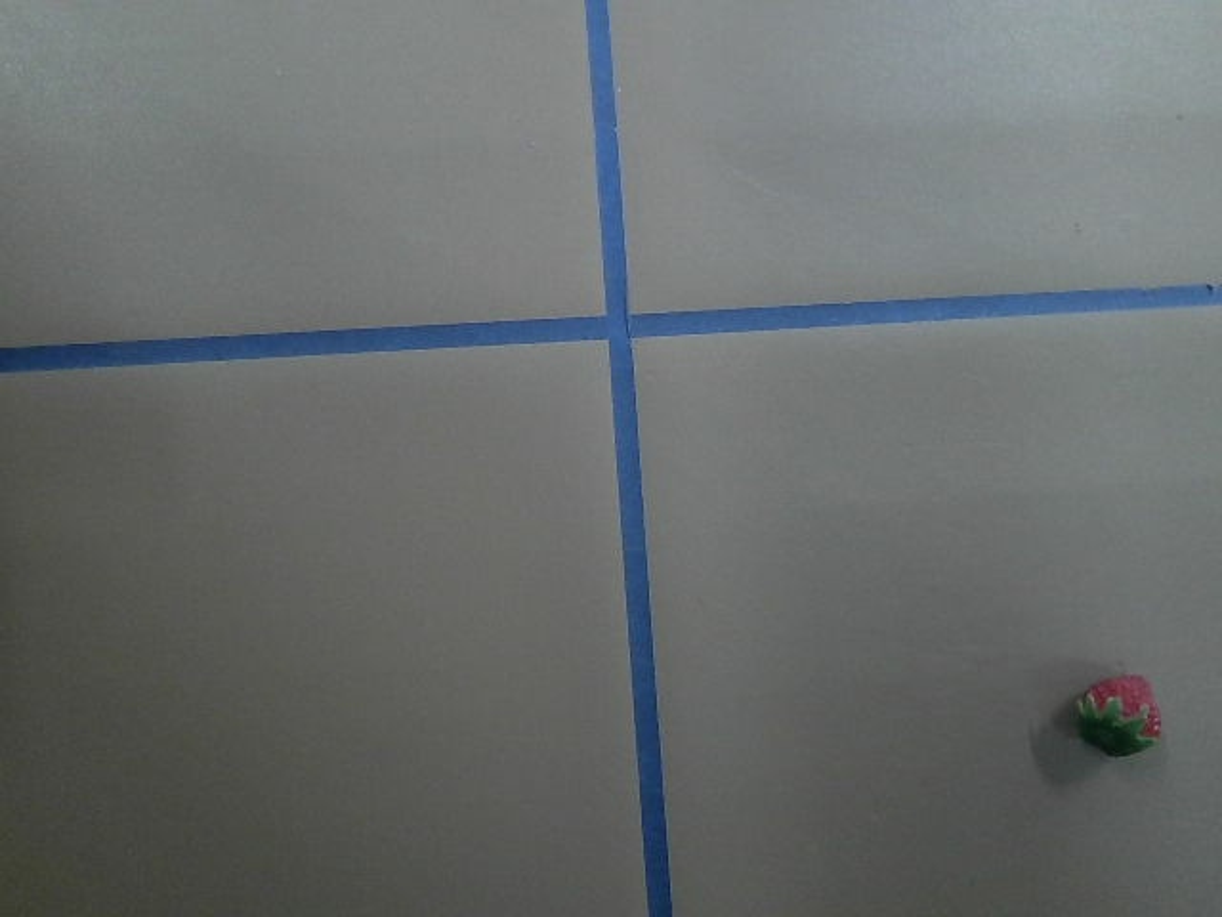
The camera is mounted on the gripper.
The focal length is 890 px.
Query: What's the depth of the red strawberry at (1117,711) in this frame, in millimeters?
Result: It's 353 millimeters away.
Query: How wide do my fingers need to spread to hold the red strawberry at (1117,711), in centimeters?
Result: 3.0 centimeters, roughly.
